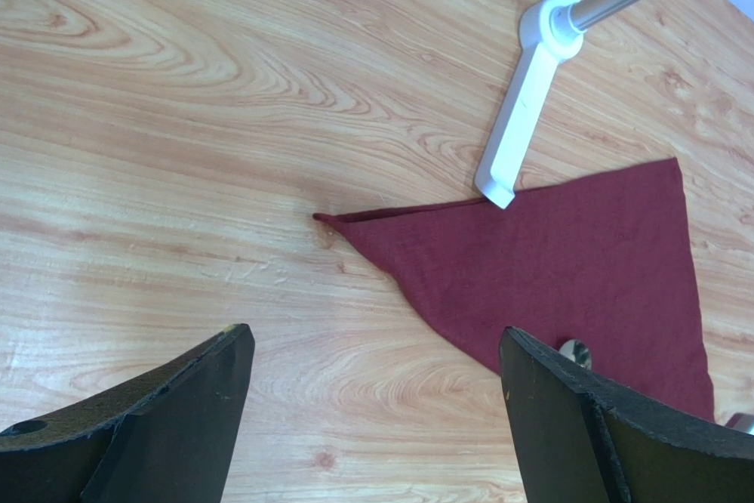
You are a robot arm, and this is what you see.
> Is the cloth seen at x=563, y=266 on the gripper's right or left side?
Right
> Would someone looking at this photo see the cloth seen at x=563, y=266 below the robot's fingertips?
No
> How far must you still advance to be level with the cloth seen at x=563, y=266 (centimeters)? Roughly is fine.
Approximately 24 centimeters
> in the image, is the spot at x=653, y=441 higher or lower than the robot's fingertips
Lower
